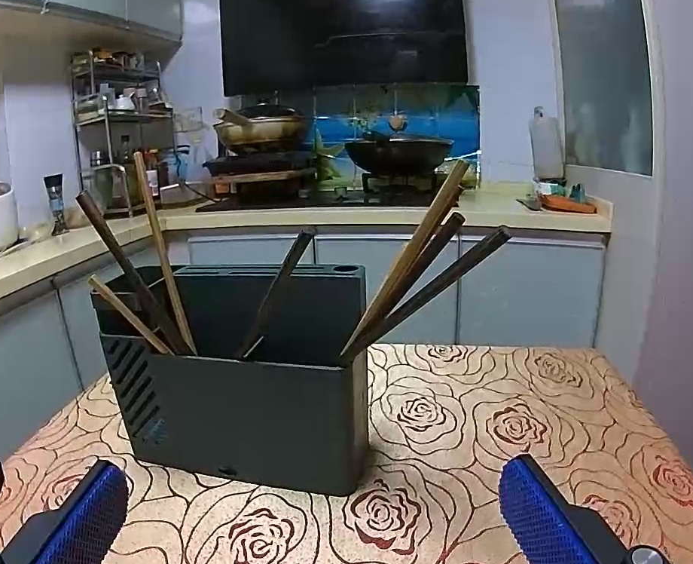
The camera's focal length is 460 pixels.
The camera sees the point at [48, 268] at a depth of 31.8 in.
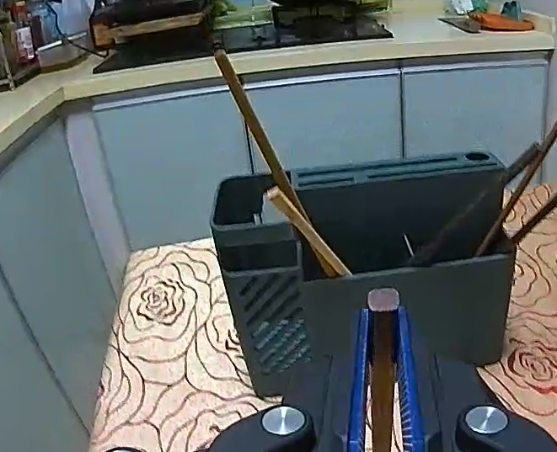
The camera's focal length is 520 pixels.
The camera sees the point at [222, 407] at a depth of 16.0 in.
